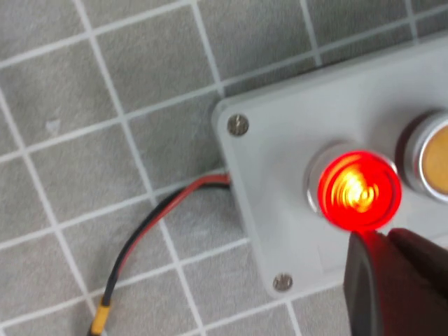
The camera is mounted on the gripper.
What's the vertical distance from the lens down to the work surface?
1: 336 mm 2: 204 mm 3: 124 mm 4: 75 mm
2

